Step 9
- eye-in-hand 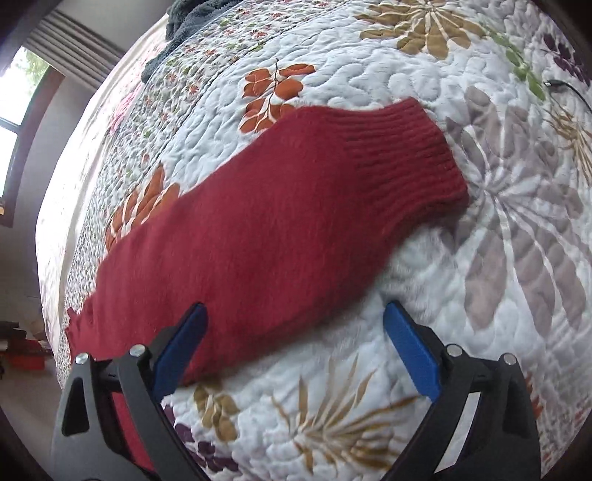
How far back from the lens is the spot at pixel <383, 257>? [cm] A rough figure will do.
Maybe 10 centimetres.

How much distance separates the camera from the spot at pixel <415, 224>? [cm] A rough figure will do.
Approximately 10 centimetres.

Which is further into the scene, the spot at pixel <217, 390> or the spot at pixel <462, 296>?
The spot at pixel <217, 390>, by depth.

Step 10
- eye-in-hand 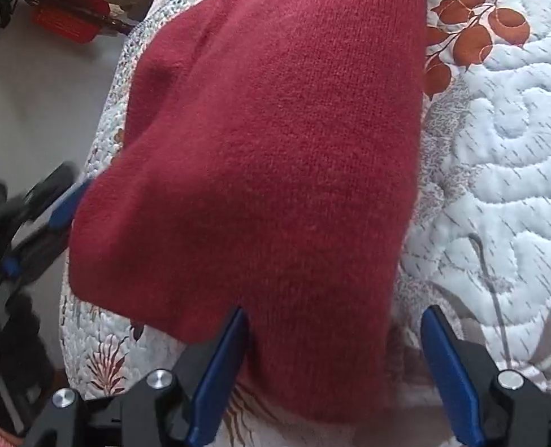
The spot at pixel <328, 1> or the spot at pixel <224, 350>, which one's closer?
Closer: the spot at pixel <224, 350>

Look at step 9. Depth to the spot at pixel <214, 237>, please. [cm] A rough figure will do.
Approximately 13 centimetres.

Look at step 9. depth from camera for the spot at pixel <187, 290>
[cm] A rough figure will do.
That's 13 centimetres.

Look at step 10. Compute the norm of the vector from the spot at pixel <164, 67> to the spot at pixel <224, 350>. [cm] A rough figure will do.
23 centimetres or so.

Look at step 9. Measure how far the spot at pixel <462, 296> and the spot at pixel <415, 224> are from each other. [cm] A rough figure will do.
About 5 centimetres, straight-line.

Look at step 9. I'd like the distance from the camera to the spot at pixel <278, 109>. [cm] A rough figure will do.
The spot at pixel <278, 109> sits about 14 centimetres away.

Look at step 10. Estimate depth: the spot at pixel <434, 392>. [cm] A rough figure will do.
I'd say 12 centimetres.

